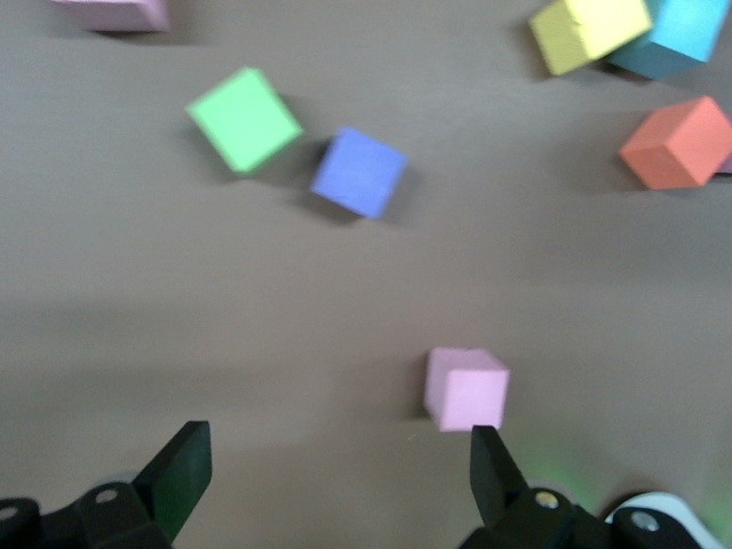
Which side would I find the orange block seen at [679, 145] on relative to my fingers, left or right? Right
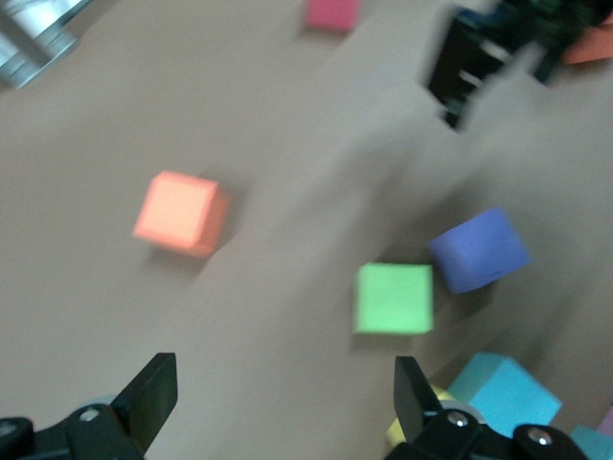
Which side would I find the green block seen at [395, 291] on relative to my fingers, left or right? Right
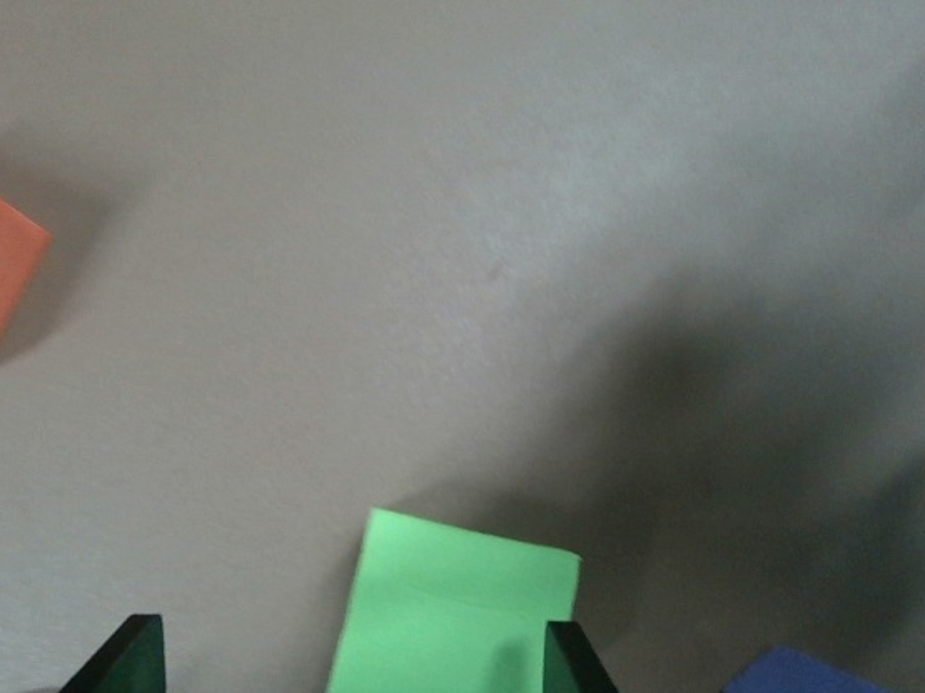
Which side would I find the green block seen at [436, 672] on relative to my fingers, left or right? Right
